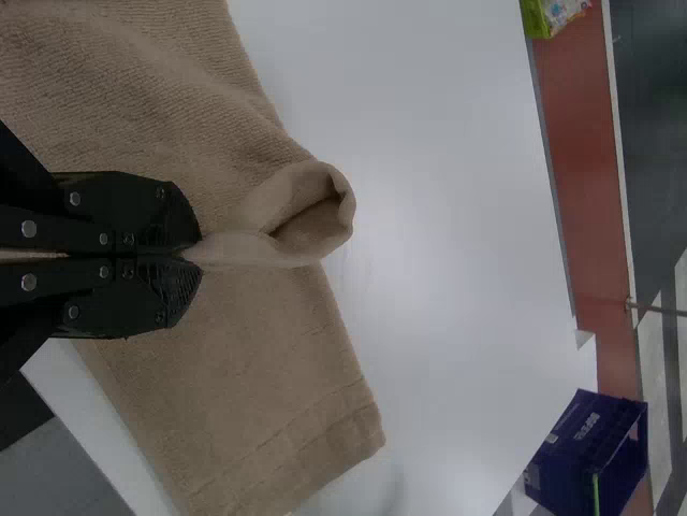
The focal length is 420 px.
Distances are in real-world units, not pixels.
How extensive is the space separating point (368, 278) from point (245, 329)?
13.5 centimetres

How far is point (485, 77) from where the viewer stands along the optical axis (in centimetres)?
48.6

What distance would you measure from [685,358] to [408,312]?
5.47 metres

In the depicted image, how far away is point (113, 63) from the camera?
252 millimetres

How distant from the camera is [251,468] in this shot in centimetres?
33.7

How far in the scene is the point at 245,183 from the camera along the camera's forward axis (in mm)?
307

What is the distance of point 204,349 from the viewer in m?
0.31

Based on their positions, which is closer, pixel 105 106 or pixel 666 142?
pixel 105 106

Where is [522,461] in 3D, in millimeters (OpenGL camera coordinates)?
(276, -319, -642)

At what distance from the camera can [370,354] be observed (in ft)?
1.38

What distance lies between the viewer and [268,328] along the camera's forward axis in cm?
33.7

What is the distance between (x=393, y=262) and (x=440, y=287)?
0.08 meters

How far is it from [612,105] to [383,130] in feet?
9.58

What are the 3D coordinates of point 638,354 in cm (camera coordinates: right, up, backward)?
(246.8, -83.9, -348.6)

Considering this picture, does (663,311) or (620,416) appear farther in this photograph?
(663,311)

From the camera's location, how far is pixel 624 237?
3.02 m

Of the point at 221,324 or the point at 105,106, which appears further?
the point at 221,324
